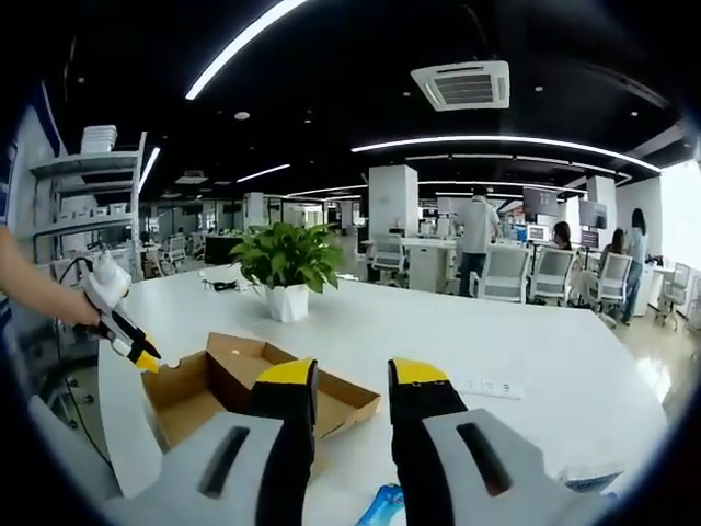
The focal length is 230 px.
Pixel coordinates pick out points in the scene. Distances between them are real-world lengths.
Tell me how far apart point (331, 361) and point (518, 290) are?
77.77 inches

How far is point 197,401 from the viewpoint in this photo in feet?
1.001

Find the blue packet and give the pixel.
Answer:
(383, 505)

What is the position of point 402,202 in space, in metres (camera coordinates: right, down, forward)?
(1.214, -1.383, 5.375)

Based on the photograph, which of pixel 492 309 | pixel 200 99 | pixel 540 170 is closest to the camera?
pixel 492 309

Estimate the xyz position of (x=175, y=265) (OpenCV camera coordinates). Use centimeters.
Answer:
(-403.1, 14.3, 416.3)

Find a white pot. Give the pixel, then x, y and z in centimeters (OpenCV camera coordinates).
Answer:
(286, 296), at (-20.3, 11.4, 68.9)

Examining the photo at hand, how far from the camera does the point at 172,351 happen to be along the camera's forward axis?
17.92 inches

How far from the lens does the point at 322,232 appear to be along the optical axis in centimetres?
74.1

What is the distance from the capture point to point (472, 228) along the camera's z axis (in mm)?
2376

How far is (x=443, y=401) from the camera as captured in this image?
0.222ft

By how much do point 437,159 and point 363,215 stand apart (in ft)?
7.637

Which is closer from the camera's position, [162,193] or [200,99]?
[200,99]

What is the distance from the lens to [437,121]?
2.912 metres

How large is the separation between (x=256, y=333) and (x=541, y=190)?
130.90 inches

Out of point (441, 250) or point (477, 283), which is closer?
point (477, 283)

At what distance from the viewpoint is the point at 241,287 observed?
1.038 metres

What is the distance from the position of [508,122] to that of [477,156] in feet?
5.718

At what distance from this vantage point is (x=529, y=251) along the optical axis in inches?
61.88

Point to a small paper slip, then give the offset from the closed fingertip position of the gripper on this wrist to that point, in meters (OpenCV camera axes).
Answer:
[487, 386], offset (0.268, 0.205, 0.235)

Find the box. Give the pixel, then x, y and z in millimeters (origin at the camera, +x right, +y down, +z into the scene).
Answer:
(241,389), at (-172, 203, 289)
